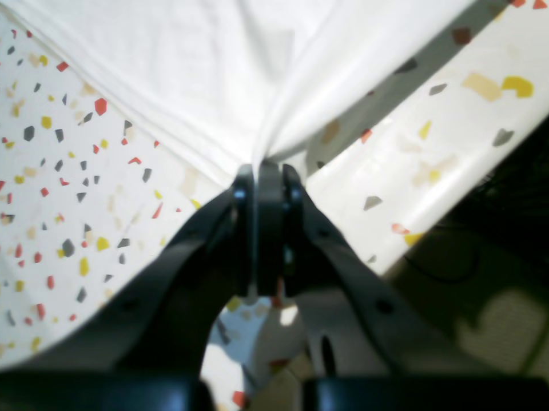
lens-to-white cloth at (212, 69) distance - 19.1 cm
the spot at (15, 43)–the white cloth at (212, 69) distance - 22.6 cm
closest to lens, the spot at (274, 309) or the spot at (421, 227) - the spot at (421, 227)
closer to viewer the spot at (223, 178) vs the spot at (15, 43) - the spot at (223, 178)
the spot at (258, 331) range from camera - 18.0 cm
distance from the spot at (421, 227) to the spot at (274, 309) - 9.0 cm
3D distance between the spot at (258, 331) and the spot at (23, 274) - 21.9 cm
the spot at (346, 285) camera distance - 7.0 cm
